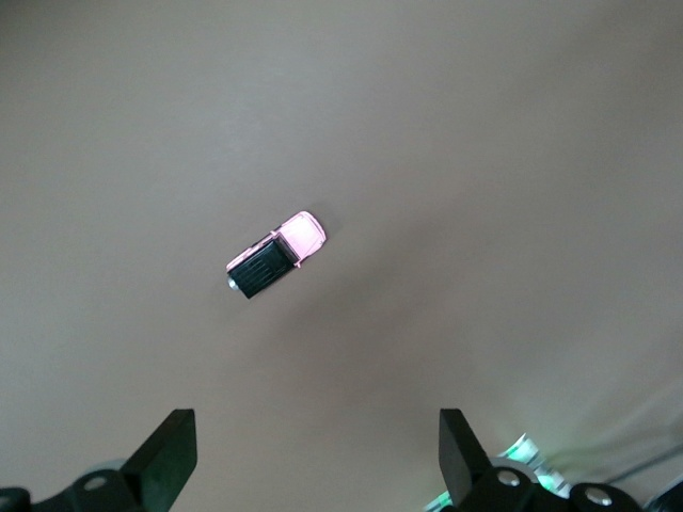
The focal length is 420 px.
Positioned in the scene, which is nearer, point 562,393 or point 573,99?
point 573,99

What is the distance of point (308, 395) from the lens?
23.15 inches

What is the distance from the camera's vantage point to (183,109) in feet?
1.609

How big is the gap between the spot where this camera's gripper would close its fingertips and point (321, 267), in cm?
39.0

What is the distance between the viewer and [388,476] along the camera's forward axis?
629mm

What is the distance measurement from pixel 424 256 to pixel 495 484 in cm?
46.6

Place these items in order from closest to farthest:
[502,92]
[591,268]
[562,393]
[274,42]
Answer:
[274,42] → [502,92] → [591,268] → [562,393]

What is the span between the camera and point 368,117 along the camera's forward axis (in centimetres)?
51.2

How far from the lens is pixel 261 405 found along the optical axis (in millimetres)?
585

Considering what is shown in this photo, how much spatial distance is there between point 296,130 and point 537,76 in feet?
1.025

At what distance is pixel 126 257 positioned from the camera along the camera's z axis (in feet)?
1.715

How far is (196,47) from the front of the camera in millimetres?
477

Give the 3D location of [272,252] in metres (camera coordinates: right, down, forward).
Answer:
(-0.087, -0.010, 0.498)

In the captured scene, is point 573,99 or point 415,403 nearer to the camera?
point 573,99

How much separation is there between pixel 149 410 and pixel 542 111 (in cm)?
66.3

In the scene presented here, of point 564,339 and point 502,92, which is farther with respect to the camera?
point 564,339

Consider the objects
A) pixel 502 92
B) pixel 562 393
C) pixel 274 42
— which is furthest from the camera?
pixel 562 393

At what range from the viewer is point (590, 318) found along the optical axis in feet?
1.972

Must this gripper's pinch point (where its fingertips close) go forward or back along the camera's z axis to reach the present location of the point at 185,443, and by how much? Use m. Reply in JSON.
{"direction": "back", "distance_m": 0.022}

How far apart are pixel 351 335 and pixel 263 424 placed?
18.3 cm

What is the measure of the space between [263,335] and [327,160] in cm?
24.8

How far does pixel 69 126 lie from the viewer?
19.01 inches

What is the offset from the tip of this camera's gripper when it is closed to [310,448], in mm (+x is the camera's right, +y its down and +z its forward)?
(-41, 215, 443)

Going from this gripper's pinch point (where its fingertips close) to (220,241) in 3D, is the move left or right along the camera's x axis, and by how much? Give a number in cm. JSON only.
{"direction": "left", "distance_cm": 14.9}

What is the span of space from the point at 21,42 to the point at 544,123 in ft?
2.060

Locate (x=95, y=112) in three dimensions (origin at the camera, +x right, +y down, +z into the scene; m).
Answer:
(-0.293, -0.174, 0.482)

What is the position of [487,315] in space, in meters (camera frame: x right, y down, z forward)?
(0.202, 0.077, 0.585)
